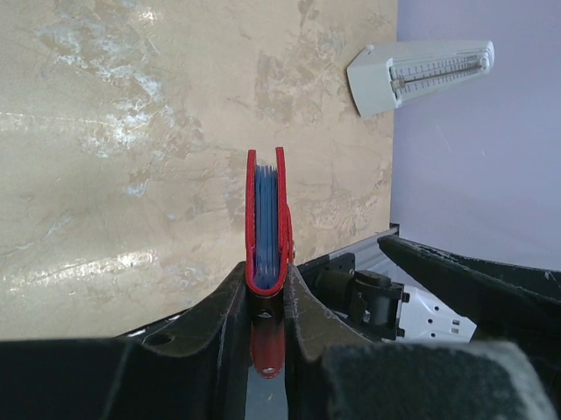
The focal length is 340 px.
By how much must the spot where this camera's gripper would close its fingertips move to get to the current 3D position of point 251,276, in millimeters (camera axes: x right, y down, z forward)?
(-4, -2, -30)

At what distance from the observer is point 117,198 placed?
1.037 feet

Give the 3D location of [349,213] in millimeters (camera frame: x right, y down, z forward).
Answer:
(115, 0, 625)

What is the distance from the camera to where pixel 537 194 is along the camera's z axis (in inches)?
23.17

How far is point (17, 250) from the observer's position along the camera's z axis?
0.866 feet

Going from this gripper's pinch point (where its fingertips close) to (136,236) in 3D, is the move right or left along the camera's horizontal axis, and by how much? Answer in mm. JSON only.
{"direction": "left", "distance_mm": 139}

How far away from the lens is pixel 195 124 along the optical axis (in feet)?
1.208

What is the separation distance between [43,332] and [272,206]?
26.7cm

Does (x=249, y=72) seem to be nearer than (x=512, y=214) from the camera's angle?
Yes

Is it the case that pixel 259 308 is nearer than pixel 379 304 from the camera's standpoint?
Yes

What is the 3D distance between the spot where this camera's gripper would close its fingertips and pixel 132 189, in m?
0.229

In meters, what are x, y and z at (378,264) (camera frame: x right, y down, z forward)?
(0.196, 0.111, 0.727)

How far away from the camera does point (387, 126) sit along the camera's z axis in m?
0.696

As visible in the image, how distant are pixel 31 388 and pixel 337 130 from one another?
0.569 metres

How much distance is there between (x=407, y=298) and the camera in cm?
44.6

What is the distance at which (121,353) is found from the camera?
0.108 feet

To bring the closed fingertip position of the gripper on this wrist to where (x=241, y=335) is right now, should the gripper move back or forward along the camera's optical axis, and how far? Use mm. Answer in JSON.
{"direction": "back", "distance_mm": 53}

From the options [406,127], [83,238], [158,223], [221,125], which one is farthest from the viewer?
[406,127]

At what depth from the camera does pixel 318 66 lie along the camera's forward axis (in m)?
0.510

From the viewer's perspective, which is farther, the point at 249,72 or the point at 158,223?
the point at 249,72

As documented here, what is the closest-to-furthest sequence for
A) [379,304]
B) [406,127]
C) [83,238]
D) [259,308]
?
1. [259,308]
2. [83,238]
3. [379,304]
4. [406,127]

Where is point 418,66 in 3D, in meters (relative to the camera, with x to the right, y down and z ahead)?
(0.201, -0.222, 0.515)

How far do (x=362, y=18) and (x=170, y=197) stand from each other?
466 millimetres

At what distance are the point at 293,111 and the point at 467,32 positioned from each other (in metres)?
0.397

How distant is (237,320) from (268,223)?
0.048 meters

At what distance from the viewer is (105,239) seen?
0.312m

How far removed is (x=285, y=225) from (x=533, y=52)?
0.652 meters
